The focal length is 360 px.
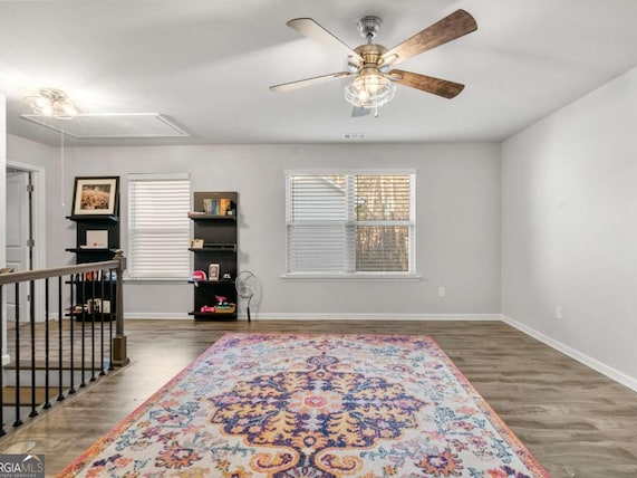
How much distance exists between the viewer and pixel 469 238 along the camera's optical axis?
16.5 ft

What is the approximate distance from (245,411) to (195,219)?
336 cm

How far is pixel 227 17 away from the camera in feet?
7.09

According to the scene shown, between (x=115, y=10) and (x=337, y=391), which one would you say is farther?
(x=337, y=391)

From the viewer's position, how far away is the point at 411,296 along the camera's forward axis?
5053 mm

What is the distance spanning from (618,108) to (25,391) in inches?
228

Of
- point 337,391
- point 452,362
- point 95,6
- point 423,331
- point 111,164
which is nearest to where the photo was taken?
point 95,6

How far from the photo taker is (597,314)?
10.3 feet

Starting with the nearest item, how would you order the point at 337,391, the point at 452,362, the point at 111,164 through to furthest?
the point at 337,391
the point at 452,362
the point at 111,164

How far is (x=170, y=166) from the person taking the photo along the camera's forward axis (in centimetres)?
526

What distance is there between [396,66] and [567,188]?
2195mm

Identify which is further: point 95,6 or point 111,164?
point 111,164

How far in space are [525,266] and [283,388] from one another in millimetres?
3316

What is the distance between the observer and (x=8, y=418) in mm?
3247

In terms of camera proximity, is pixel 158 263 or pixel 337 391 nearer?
pixel 337 391

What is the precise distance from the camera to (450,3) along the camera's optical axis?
1993mm

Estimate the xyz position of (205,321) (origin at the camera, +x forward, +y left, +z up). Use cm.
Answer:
(509, 155, -114)

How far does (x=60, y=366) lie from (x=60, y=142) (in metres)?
3.52

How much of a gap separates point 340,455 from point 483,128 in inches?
154

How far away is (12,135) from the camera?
15.4ft

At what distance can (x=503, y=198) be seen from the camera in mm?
4922

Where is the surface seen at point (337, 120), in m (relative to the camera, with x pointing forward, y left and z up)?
(4.02, -0.21, 1.31)

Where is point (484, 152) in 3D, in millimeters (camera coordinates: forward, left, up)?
(4981, -2313, 1200)
